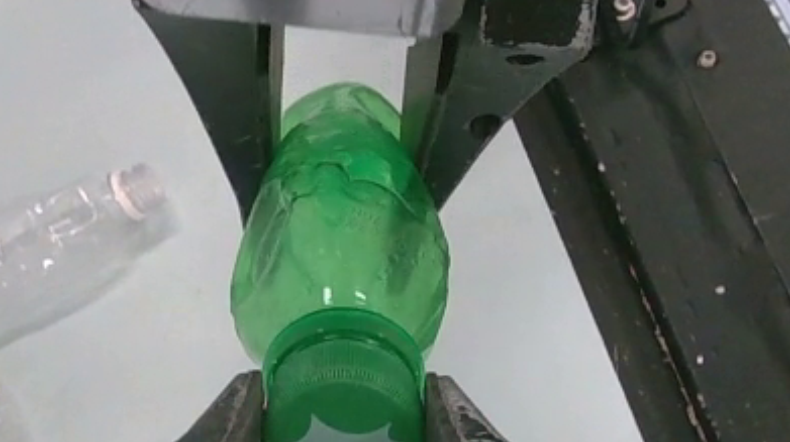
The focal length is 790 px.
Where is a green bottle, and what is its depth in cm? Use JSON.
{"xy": [342, 257], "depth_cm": 16.9}
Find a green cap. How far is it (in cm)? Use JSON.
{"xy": [342, 418], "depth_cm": 13.9}
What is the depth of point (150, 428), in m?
0.465
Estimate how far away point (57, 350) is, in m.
0.491
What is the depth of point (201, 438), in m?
0.112
